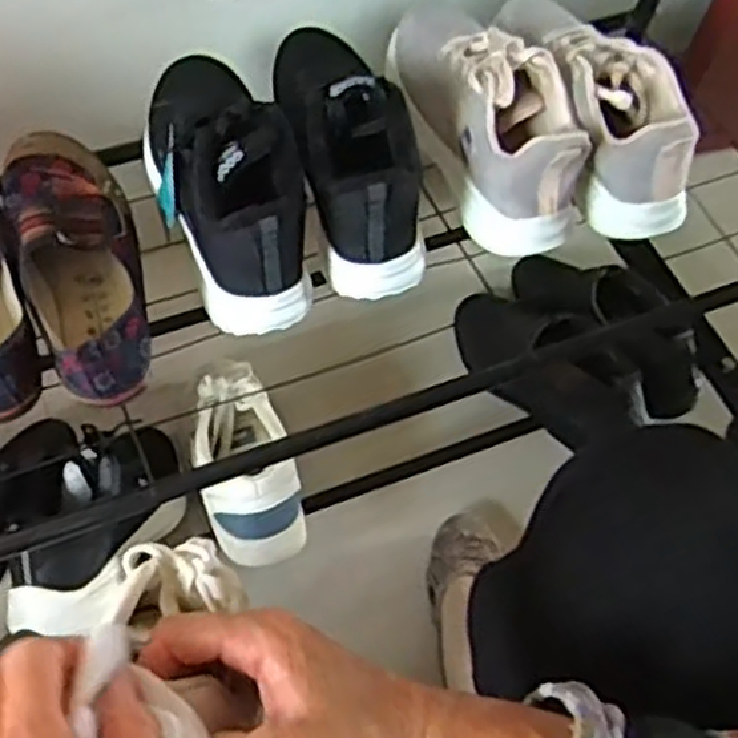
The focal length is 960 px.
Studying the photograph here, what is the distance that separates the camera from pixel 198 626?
372mm

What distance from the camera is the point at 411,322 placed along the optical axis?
3.544 ft

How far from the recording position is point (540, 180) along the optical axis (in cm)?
70.1

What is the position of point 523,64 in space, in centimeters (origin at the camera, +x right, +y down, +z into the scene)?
(11.5, -23.1, 73.9)

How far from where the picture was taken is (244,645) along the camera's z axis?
369 millimetres

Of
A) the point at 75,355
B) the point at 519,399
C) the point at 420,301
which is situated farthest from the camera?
the point at 420,301

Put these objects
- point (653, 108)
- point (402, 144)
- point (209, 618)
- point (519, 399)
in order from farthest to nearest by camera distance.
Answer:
1. point (519, 399)
2. point (653, 108)
3. point (402, 144)
4. point (209, 618)

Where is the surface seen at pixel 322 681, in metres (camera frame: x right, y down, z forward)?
(-0.018, 0.118, 0.361)

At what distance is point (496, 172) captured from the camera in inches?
28.02

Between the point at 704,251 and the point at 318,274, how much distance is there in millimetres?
670

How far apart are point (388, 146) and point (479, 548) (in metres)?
0.38

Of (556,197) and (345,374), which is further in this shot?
(345,374)

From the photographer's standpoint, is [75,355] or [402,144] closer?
[75,355]

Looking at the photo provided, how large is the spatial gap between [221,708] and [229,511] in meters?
0.40

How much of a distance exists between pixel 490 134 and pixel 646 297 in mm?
363

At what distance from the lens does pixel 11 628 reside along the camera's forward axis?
2.359 feet

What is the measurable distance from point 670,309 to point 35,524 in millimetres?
609

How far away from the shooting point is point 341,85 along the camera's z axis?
67.3 cm

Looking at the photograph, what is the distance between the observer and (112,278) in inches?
26.75

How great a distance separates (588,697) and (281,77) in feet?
1.84

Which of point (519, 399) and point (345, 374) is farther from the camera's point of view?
point (345, 374)

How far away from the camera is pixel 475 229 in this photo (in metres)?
0.76

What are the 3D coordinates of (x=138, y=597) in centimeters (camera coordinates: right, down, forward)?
(-11.1, 11.0, 45.1)
